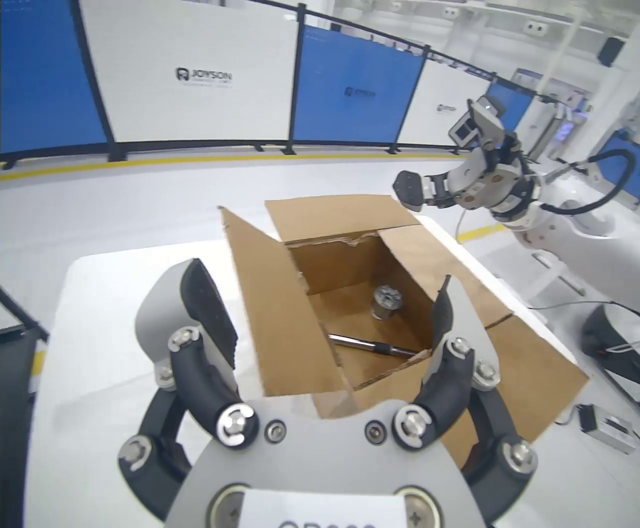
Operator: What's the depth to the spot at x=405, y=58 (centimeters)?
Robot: Roughly 231.9 cm.
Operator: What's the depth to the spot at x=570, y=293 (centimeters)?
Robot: Roughly 172.6 cm.
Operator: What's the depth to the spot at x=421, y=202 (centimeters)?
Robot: Roughly 29.5 cm.
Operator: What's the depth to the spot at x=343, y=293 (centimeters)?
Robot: Roughly 53.0 cm.
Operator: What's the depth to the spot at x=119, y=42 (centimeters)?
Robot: Roughly 140.4 cm.
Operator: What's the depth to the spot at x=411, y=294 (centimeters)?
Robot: Roughly 46.1 cm.
